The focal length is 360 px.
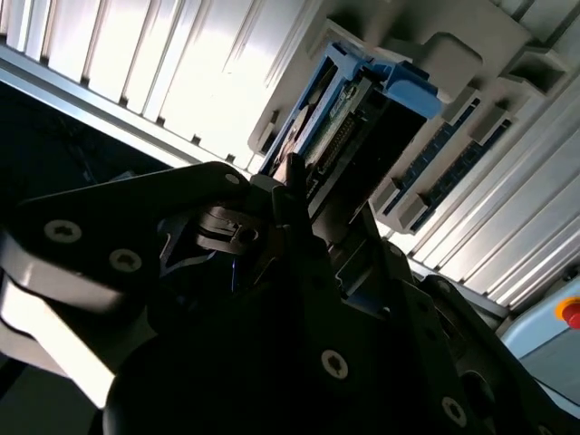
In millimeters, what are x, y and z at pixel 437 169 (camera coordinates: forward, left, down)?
(369, -153, -47)

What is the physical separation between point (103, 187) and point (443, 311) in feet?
0.347

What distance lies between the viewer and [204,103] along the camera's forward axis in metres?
0.356

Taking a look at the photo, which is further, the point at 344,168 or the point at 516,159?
the point at 516,159

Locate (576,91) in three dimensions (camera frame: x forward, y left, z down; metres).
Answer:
(0.333, -0.271, -0.116)

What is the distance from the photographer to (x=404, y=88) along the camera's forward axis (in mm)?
110

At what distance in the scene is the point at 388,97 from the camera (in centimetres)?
11.2

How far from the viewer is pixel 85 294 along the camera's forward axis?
0.210 ft

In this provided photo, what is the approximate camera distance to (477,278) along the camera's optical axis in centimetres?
44.3

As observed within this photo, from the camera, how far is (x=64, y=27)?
327 millimetres

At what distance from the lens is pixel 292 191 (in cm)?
12.1

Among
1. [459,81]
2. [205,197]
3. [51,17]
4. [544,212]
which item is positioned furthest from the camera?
[544,212]

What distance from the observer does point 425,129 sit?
1.150 feet

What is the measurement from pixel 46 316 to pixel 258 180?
7.8cm

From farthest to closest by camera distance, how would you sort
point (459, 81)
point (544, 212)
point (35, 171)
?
point (35, 171), point (544, 212), point (459, 81)

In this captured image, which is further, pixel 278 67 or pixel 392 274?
pixel 278 67

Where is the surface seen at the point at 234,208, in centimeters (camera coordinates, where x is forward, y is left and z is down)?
(10.6, 1.6, -0.2)

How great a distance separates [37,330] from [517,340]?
522mm

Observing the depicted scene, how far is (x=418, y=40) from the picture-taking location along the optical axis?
314mm

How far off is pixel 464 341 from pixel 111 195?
106 mm

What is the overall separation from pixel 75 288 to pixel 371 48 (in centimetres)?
32.4

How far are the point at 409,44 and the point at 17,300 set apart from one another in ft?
0.845
